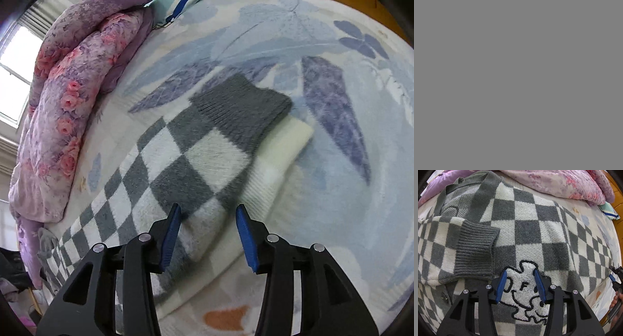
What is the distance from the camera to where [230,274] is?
0.127 meters

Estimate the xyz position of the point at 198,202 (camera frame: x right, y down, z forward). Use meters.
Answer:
(-0.006, 0.027, 0.126)

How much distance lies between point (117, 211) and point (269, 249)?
17.7 centimetres

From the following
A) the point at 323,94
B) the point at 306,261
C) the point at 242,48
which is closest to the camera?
the point at 306,261

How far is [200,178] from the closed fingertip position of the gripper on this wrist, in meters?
0.029

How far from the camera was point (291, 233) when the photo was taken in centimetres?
12.1

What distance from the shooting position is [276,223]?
0.128m

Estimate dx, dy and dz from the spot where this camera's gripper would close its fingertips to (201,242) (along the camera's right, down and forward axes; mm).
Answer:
(-4, 24, -9)

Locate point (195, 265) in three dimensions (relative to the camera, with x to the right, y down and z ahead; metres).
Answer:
(-0.009, 0.087, 0.123)

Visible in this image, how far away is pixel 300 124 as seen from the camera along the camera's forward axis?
0.132 m

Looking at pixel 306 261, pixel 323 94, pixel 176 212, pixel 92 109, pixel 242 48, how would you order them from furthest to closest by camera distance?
pixel 92 109 → pixel 242 48 → pixel 323 94 → pixel 176 212 → pixel 306 261

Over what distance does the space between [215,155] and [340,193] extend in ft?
0.418

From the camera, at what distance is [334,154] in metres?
0.124

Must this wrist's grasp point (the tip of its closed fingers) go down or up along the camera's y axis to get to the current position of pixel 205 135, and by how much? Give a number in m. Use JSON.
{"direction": "up", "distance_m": 0.067}

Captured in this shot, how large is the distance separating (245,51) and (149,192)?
0.259m

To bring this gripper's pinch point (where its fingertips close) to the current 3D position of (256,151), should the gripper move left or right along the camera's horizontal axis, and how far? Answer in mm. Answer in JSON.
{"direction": "right", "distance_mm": 41}

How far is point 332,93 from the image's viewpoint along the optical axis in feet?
0.466

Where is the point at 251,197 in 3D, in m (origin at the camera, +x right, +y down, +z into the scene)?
(0.036, 0.023, 0.122)

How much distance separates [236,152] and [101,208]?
0.657 ft

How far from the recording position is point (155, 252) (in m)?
0.070

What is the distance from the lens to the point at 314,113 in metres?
0.147

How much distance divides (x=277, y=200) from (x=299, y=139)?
60 mm

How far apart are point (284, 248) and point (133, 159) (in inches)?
6.96

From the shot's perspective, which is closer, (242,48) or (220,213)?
(220,213)

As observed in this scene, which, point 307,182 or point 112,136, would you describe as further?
point 112,136

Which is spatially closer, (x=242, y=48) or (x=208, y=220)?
(x=208, y=220)

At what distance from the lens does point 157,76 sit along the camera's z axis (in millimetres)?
258
